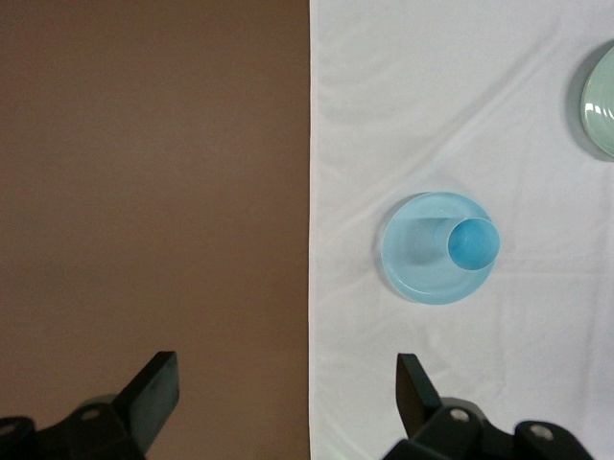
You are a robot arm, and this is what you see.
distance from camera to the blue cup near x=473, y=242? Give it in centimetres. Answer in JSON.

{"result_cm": 57.6}

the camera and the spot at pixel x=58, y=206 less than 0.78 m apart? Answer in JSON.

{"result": true}

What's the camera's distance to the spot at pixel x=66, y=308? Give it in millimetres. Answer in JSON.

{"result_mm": 623}

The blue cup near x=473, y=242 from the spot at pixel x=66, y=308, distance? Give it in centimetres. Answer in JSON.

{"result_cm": 67.6}

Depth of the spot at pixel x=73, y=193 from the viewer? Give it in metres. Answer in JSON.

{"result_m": 0.591}

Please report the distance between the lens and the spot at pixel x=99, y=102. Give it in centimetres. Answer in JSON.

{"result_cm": 56.8}

